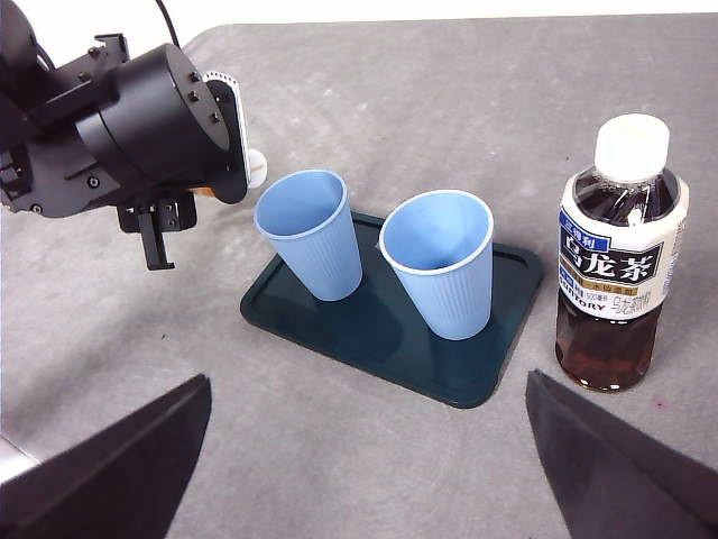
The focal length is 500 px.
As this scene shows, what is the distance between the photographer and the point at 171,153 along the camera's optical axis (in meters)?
0.28

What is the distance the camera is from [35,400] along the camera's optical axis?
514 mm

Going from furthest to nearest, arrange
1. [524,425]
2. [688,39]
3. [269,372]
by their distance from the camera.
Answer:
[688,39]
[269,372]
[524,425]

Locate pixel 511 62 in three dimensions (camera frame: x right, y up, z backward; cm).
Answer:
(18.8, 27.0, -66.8)

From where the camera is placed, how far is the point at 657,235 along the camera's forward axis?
25.0 centimetres

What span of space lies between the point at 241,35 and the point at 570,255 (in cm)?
85.5

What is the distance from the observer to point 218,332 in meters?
0.51

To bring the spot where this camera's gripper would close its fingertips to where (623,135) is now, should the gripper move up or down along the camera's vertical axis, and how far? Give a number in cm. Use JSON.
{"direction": "up", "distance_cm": 9.2}

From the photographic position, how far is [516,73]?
2.128 ft

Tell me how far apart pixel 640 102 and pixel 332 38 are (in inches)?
19.45

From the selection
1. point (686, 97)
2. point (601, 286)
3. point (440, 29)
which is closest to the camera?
point (601, 286)

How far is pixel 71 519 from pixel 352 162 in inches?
22.56

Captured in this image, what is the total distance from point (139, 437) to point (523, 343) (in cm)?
36.8

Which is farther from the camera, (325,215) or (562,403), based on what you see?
(325,215)

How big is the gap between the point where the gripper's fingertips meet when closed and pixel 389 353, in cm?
31.6

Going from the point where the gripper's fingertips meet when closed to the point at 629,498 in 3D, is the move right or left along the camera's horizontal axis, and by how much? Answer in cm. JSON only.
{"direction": "right", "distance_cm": 4.1}

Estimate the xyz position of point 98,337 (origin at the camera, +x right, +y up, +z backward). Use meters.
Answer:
(-0.290, -0.075, -0.547)

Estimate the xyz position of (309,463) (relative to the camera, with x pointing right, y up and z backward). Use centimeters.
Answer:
(-4.6, -15.3, -39.6)

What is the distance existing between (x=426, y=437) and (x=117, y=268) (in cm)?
43.3

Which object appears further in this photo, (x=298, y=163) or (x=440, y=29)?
(x=440, y=29)

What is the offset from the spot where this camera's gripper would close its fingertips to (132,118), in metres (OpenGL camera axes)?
(-0.125, 0.108, -0.145)

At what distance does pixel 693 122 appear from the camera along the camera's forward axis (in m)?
0.52

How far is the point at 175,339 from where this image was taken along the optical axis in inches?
20.26

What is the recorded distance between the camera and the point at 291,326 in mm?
482

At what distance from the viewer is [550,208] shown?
497 millimetres

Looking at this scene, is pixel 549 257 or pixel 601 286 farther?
pixel 549 257

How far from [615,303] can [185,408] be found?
0.26 meters
